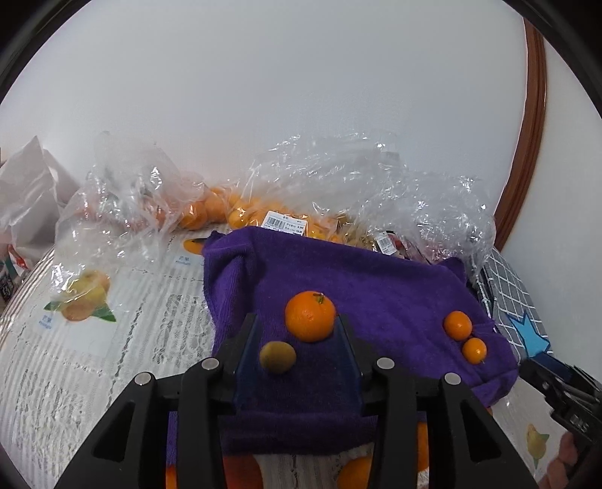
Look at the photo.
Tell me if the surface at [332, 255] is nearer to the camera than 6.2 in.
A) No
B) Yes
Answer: A
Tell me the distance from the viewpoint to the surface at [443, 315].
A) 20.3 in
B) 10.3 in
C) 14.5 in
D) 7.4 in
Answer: B
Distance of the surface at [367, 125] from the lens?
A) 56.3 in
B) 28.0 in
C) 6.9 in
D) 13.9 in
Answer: D
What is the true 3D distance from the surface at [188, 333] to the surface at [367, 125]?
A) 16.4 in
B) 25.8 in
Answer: A
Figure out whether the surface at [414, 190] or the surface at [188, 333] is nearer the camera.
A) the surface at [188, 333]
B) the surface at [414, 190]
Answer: A
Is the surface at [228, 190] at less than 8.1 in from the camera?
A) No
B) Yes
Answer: A
